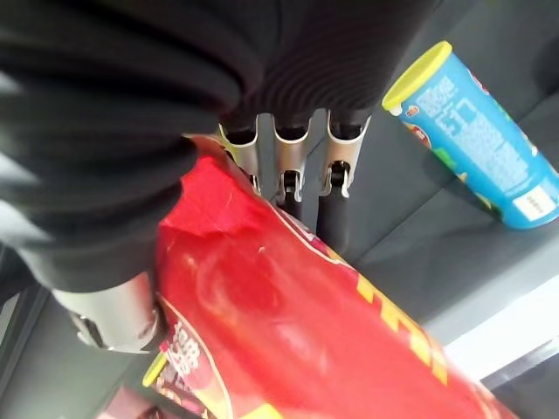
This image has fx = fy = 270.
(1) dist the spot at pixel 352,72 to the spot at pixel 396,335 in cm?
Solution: 8.8 cm
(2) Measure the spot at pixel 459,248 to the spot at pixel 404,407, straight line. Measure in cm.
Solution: 33.5 cm
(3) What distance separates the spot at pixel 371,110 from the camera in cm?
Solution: 10.0 cm
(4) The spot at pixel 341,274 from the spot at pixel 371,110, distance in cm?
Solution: 6.2 cm
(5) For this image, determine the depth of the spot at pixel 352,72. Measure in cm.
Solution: 7.5 cm
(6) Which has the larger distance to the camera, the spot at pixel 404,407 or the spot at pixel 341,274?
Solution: The spot at pixel 341,274
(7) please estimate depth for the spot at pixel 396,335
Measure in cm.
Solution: 9.9 cm
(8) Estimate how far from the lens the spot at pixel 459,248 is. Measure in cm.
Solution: 35.1 cm
